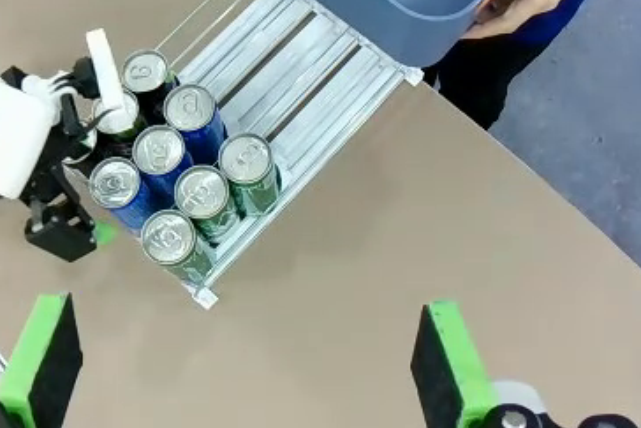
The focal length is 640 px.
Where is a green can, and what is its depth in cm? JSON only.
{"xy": [247, 164], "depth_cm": 60.1}
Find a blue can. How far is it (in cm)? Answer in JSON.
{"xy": [189, 108], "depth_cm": 62.9}
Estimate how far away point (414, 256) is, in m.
0.683
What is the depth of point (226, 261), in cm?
70.3
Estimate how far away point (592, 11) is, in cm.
171.1
